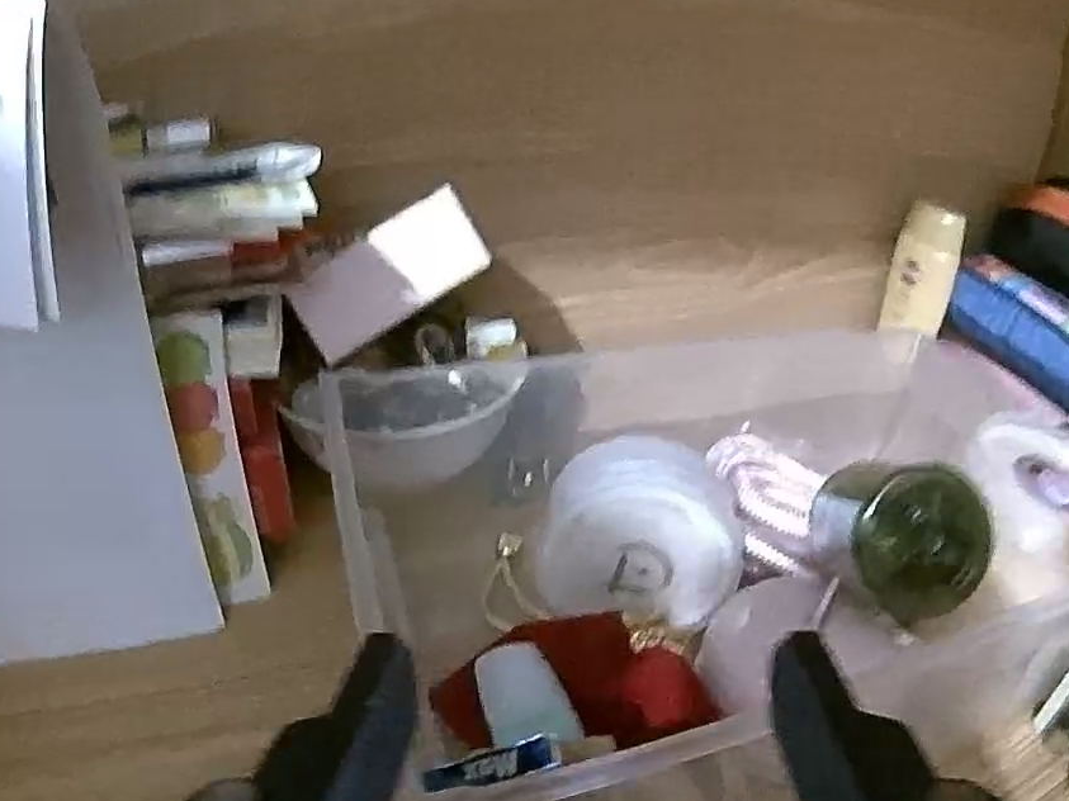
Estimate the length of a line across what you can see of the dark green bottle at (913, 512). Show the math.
Actual size ~ 4.2 cm
Endpoints: (859, 604), (944, 462)
Size in pixels = sqrt((944 - 859)**2 + (604 - 462)**2) = 165 px
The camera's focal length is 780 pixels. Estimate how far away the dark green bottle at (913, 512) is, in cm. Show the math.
Depth = focal length * actual size / size in pixels = 780 * 4.2 / 165 = 19.9 cm
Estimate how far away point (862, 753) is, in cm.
8.4
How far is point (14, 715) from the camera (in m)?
0.193
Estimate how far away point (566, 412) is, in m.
0.283
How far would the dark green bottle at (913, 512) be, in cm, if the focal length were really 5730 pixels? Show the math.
Depth = focal length * actual size / size in pixels = 5730 * 4.2 / 165 = 145.9 cm
